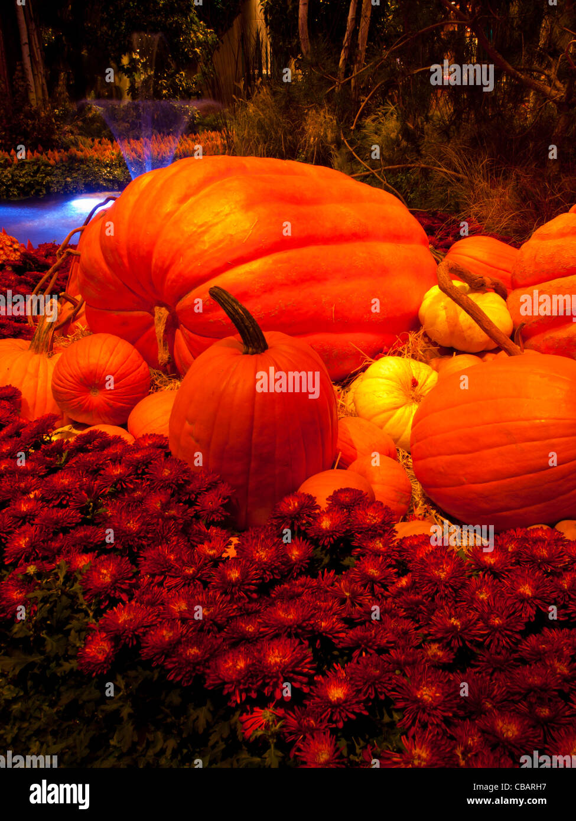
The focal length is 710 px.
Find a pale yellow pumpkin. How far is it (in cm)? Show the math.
Location: (393, 395)
Endpoints: (381, 429), (407, 358)
Size in the image = √((407 − 381)² + (429 − 358)²) = 76 px
Actual size ≈ 14.8 cm
Depth = focal length × actual size ÷ size in the image = 710 × 14.8 ÷ 76 = 138.3 cm
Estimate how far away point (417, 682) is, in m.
0.697
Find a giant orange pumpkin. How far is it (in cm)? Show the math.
Location: (253, 257)
Endpoints: (81, 254), (433, 264)
Size in the image = √((433 − 81)² + (264 − 254)²) = 352 px
Actual size ≈ 72.7 cm
Depth = focal length × actual size ÷ size in the image = 710 × 72.7 ÷ 352 = 146.6 cm
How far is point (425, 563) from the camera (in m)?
0.813
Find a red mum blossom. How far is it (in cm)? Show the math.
Location: (420, 751)
Endpoints: (380, 757), (452, 748)
Size in the image = √((452 − 380)² + (757 − 748)²) = 73 px
Actual size ≈ 6.7 cm
Depth = focal length × actual size ÷ size in the image = 710 × 6.7 ÷ 73 = 65.2 cm
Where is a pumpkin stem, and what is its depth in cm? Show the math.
Location: (472, 305)
Endpoints: (442, 261), (517, 355)
Size in the image = √((517 − 442)² + (355 − 261)²) = 120 px
Actual size ≈ 21.1 cm
Depth = focal length × actual size ÷ size in the image = 710 × 21.1 ÷ 120 = 124.8 cm
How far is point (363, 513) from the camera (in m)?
0.876
